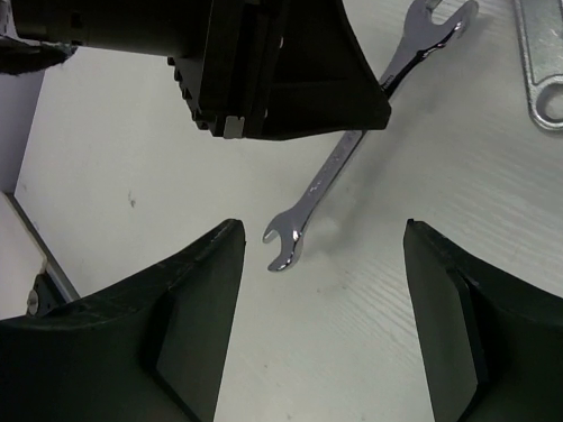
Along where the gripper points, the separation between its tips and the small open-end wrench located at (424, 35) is 10.9 centimeters.
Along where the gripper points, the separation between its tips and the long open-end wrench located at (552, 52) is 9.3 centimeters.
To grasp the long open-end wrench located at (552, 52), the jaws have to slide right.
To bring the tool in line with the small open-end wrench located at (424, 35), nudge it right.
